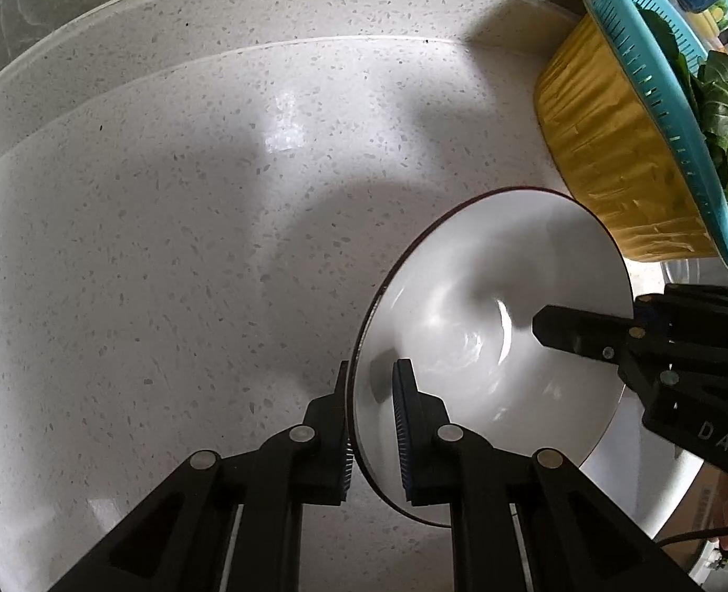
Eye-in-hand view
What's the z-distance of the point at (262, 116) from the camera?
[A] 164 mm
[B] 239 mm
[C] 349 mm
A
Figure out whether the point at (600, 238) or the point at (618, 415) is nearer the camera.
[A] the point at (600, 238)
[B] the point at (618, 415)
A
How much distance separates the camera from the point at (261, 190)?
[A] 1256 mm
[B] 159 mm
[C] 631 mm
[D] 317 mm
B
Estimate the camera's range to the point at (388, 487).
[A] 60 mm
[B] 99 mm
B
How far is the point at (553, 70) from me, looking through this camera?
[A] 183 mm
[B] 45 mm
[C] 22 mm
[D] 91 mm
A
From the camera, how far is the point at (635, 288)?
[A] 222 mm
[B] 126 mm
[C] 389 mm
A
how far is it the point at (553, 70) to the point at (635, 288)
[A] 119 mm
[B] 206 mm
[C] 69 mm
B
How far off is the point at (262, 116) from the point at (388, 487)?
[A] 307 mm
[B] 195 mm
B
